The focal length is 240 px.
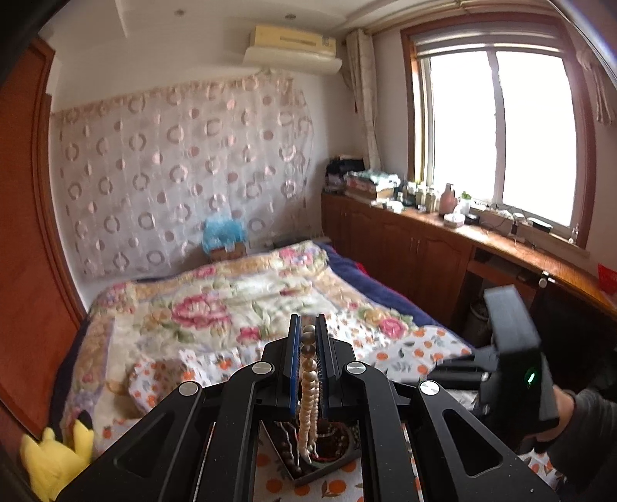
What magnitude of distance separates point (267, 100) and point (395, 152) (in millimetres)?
1201

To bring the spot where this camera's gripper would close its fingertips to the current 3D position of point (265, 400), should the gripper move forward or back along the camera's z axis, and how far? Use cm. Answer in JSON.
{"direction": "back", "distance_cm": 6.4}

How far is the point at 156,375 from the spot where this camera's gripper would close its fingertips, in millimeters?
669

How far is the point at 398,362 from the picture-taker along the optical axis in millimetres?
378

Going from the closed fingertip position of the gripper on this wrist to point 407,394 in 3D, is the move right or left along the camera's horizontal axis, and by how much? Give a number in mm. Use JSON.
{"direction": "right", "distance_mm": 36}

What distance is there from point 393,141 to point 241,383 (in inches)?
86.72

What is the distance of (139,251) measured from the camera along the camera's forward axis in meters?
1.611

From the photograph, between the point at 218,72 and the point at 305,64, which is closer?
the point at 218,72

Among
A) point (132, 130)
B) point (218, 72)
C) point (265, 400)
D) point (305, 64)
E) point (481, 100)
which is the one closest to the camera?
point (265, 400)

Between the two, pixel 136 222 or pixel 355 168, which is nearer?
pixel 136 222

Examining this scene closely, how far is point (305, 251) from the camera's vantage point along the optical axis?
1.472 meters

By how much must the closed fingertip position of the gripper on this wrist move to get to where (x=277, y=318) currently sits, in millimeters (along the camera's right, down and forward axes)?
(-125, 189, 804)

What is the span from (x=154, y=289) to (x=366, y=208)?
5.132 feet

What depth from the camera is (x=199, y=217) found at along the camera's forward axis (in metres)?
1.814

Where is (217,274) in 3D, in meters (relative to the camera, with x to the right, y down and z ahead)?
(-0.501, 0.064, 1.244)

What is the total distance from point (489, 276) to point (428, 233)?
47.5cm

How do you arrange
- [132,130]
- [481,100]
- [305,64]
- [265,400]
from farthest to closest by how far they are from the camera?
[305,64] → [132,130] → [481,100] → [265,400]

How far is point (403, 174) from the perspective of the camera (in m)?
1.828

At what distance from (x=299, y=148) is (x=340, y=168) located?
0.412 meters

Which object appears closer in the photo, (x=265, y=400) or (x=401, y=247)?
(x=265, y=400)

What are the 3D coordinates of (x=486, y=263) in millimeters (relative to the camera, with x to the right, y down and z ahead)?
(981, 4, 1037)

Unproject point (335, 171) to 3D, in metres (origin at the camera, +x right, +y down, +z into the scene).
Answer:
(0.252, -0.844, 2.080)

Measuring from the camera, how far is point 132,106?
114.6 cm

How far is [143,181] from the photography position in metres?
1.443

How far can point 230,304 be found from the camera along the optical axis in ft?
3.378

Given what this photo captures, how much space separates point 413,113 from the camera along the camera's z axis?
151.7cm

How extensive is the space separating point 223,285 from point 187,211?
949mm
